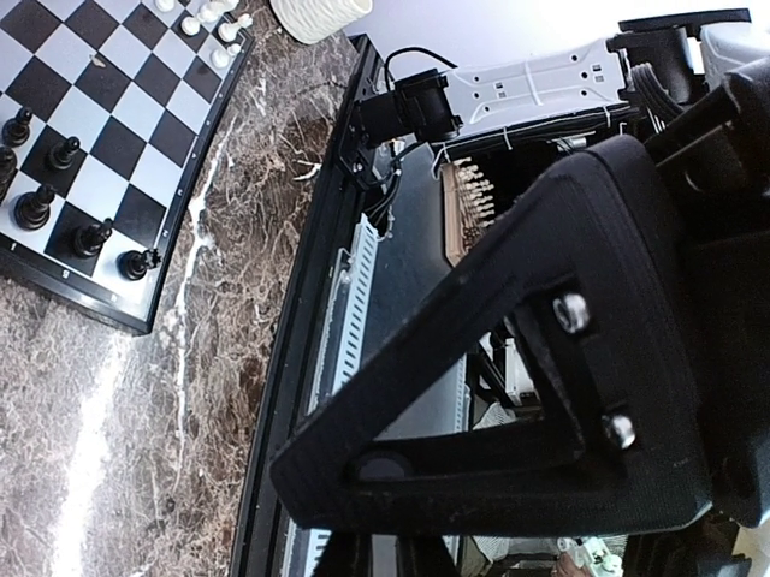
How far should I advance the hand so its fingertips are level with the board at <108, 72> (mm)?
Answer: Roughly 166 mm ahead of the tips.
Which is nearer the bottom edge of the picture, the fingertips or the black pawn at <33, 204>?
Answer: The fingertips are nearer the bottom of the picture than the black pawn at <33, 204>.
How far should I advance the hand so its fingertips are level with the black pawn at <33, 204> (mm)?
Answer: Roughly 84 mm ahead of the tips.
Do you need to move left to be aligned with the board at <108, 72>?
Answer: Yep
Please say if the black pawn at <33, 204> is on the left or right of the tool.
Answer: For the black pawn at <33, 204>, it's left.
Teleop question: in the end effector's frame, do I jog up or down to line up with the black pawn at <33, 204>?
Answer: Go up.
